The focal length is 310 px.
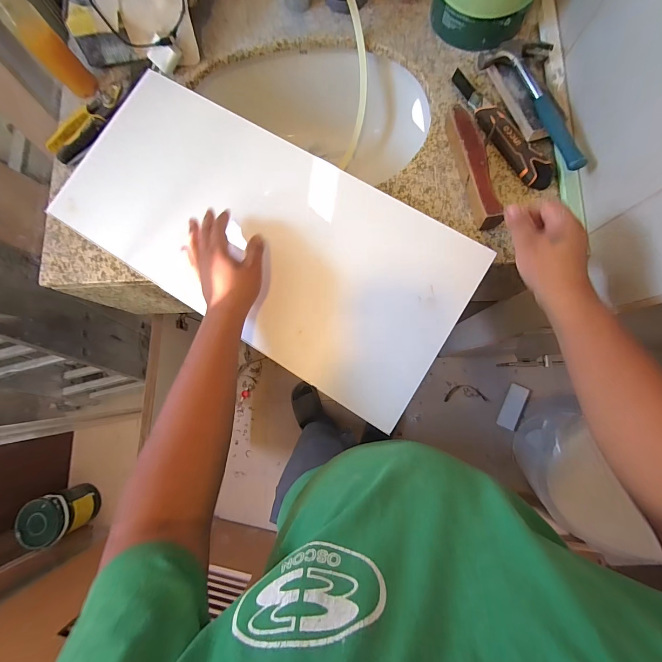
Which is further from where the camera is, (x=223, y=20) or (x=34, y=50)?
(x=223, y=20)

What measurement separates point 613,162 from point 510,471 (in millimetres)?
1168

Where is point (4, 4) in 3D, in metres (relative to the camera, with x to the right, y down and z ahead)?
(-0.477, -0.476, 0.454)

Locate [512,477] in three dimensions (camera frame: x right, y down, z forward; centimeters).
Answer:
(71.3, 57.3, 122.1)

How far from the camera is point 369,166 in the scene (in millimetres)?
712

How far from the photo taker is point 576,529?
825mm

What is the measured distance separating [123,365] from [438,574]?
1.301 m

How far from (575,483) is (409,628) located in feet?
2.956

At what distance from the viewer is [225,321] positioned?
38.8 cm

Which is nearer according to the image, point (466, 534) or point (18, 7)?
point (466, 534)

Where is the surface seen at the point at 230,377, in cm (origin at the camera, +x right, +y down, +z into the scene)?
(-12.6, 5.8, 39.0)

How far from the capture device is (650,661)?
146 millimetres

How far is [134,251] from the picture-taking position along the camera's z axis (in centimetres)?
48.8

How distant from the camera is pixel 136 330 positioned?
4.069 ft

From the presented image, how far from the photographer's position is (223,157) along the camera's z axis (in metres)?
0.514

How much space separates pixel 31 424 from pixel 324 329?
55.9cm

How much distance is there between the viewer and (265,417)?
4.498ft

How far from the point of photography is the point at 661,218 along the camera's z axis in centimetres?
36.1

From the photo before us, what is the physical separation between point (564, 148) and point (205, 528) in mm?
677

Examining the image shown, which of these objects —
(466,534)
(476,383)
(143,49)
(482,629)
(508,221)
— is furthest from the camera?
(476,383)

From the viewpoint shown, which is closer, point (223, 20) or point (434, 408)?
point (223, 20)

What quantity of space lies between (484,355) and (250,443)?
41.67 inches

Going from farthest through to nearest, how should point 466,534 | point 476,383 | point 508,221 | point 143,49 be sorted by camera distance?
point 476,383, point 143,49, point 508,221, point 466,534
